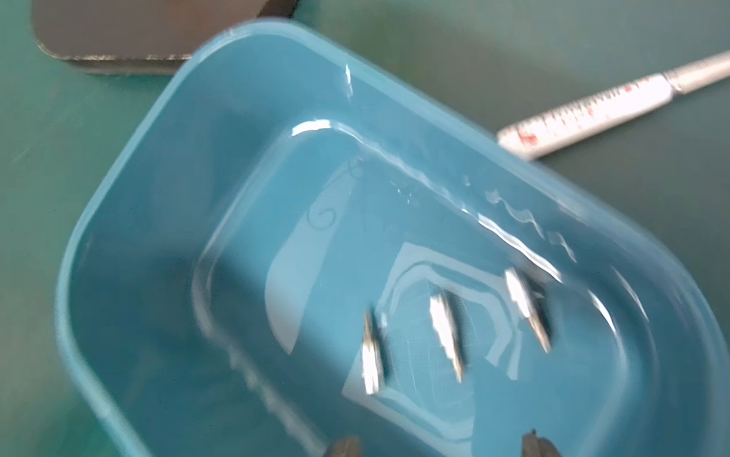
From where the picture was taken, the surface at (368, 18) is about 0.256 m away.
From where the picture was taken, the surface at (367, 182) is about 0.225 m away.
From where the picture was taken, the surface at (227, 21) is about 0.276 m away.
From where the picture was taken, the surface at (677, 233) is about 0.161 m away.
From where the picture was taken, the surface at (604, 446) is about 0.149 m away.
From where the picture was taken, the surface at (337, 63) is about 0.173 m away.
